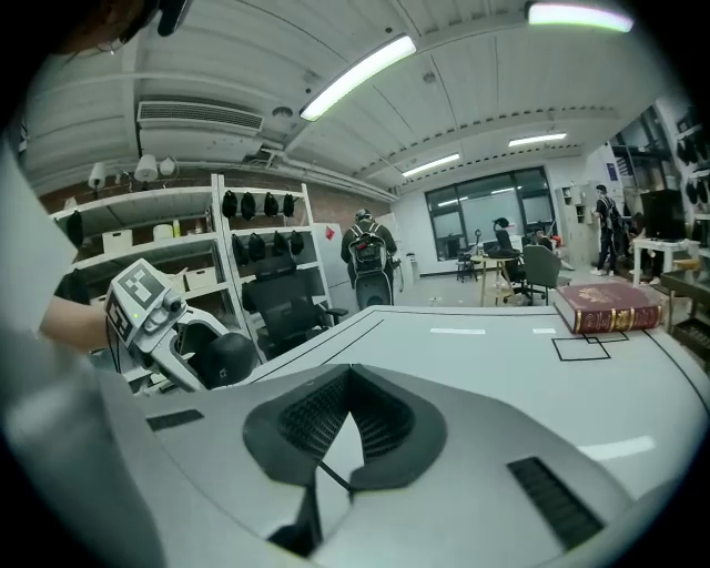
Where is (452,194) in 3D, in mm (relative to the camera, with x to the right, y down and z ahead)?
(2797, -2485, 4062)

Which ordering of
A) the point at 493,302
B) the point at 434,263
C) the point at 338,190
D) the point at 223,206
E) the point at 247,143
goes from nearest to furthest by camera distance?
1. the point at 223,206
2. the point at 247,143
3. the point at 493,302
4. the point at 338,190
5. the point at 434,263

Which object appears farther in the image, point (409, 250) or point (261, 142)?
point (409, 250)

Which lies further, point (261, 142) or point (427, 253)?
point (427, 253)

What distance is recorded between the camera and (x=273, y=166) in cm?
201.0

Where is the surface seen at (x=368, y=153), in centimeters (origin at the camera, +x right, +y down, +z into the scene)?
(29.0, -249.7, 279.0)

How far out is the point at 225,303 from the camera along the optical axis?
162.0 cm

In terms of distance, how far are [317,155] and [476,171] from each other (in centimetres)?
413.8

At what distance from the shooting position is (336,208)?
3292 mm

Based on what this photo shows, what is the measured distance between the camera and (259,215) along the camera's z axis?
2015 millimetres

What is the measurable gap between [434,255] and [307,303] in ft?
14.679

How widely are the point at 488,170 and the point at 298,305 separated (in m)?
5.471

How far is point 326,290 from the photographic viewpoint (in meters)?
2.026

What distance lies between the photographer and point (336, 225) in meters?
2.310

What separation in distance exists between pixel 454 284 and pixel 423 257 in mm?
1650

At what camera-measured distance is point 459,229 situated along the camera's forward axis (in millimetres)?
4185

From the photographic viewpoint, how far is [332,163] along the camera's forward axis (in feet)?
9.650

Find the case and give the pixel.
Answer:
(222, 357)
